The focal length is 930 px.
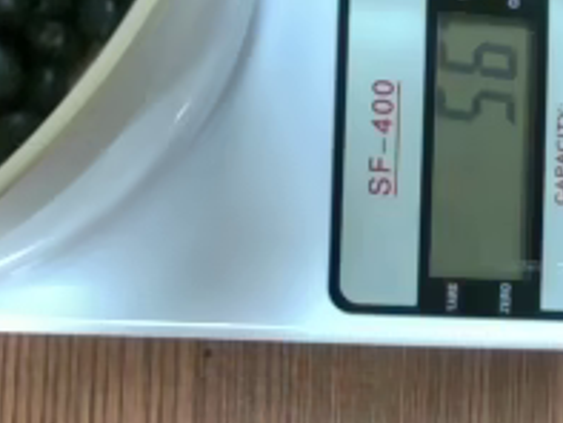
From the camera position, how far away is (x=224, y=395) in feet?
0.65

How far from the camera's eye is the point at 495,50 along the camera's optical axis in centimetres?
18.1

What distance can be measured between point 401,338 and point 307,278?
21 millimetres

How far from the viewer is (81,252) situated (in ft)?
0.59

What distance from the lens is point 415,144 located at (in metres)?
0.18

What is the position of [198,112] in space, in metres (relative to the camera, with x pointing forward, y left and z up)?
(0.178, 0.015, 0.018)

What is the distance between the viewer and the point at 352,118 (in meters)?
0.18

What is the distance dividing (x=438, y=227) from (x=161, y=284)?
5.4 cm

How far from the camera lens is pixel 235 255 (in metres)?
0.18

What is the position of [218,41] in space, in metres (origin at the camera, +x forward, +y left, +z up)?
(0.176, 0.011, 0.031)

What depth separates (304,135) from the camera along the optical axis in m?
0.18

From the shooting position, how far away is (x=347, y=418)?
0.641 feet

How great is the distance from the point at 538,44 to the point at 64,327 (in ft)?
0.35

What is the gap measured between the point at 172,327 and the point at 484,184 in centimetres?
6.6

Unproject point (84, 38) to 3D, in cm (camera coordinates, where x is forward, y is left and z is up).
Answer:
(15.9, 3.2, 2.8)

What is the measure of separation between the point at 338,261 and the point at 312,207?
0.037 ft

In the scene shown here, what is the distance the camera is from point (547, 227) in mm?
178
